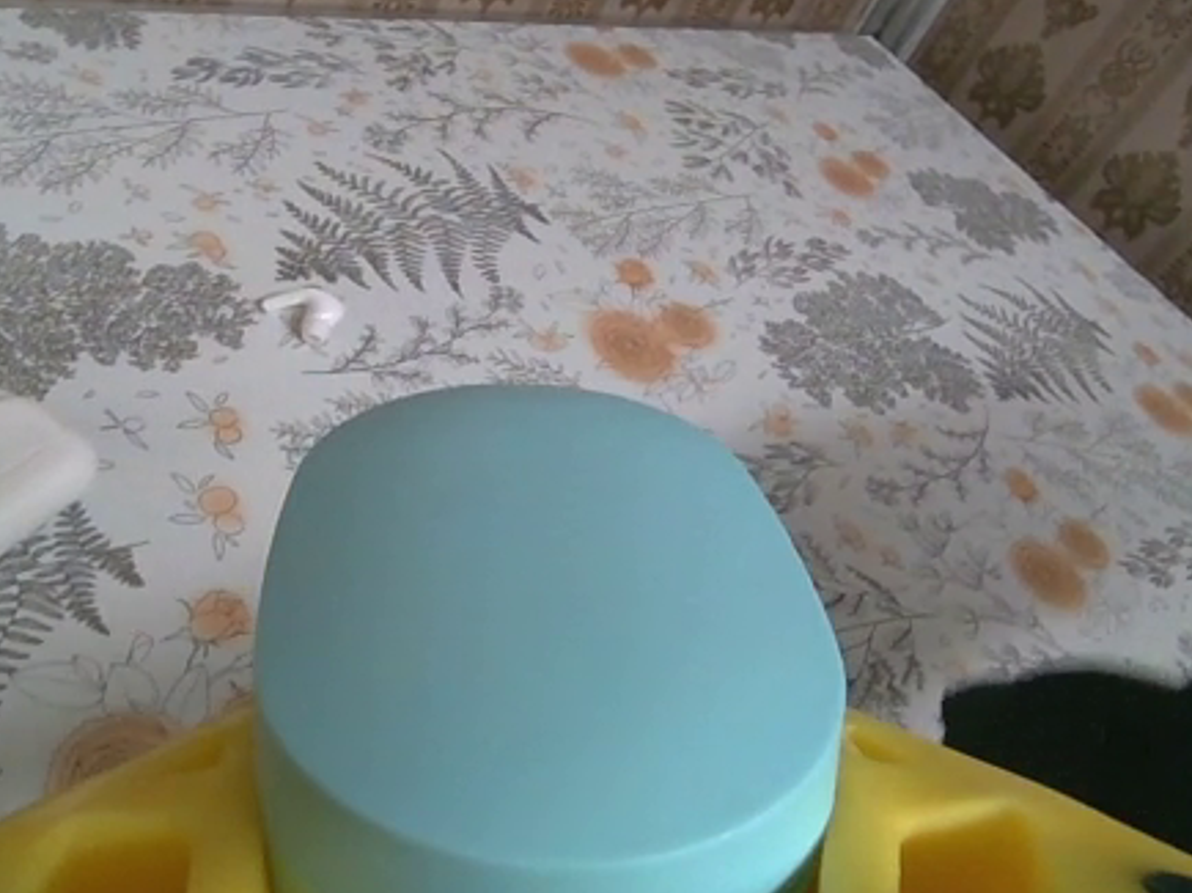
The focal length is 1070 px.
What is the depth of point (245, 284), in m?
0.440
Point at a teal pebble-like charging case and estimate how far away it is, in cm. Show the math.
Location: (550, 688)
Endpoints: (259, 708), (844, 708)
Size in the image = 844 - 259 = 585 px
True size ≈ 3.6 cm
Distance = focal length × true size / size in the image = 1070 × 3.6 / 585 = 6.6 cm
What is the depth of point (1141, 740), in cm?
13.2
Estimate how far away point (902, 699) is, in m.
0.410
